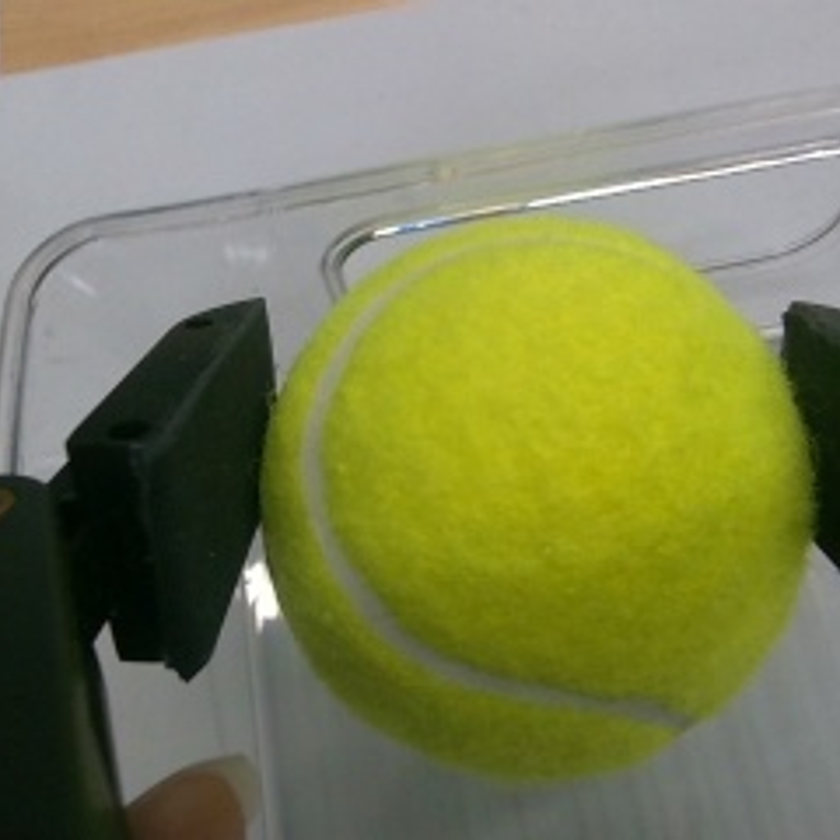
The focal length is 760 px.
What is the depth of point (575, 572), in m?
0.062
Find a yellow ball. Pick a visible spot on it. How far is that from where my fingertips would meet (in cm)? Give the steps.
Where the fingertips would meet: at (509, 387), depth ≈ 10.8 cm
Yellow ball: at (537, 491), depth ≈ 6.2 cm
Ahead = object depth - fingertip depth = 6.2 - 10.8 = -4.6 cm
Right of the fingertips ≈ 0.0 cm
Down from the fingertips ≈ 1.0 cm
Distance = √(ahead² + right² + down²) = √((-4.6)² + 0.0² + 1.0²) = 4.7 cm
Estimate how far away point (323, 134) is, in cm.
19.7
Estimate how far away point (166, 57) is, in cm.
20.9
